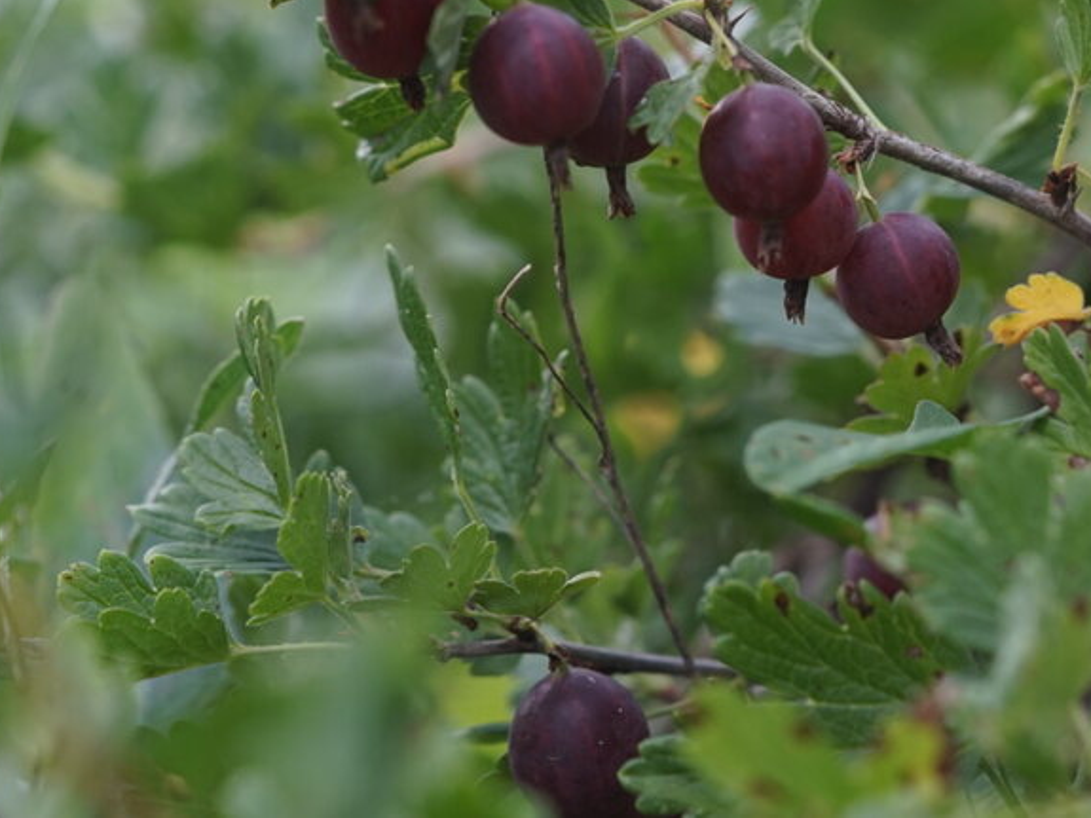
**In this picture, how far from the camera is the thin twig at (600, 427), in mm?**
347

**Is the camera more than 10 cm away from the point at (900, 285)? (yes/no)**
Yes.

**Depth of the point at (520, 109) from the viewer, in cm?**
32.0

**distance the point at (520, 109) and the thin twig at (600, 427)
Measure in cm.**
4.6

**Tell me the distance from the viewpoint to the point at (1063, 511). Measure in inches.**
11.0

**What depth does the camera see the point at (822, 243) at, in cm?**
34.1

